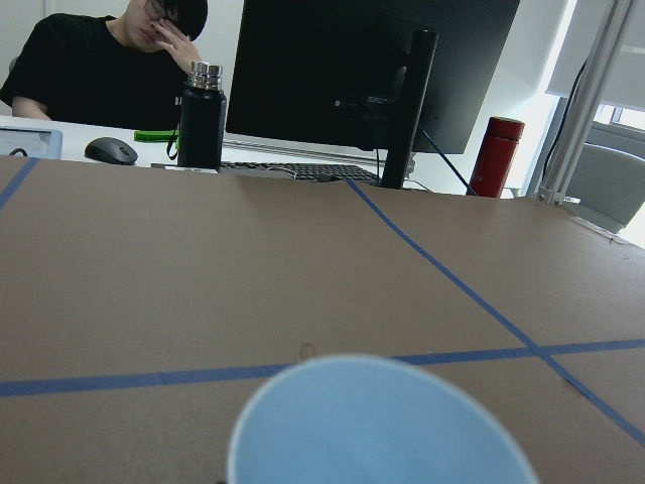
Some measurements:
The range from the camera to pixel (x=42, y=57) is 115 cm.
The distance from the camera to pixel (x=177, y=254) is 38 cm.
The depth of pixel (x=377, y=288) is 39 cm.
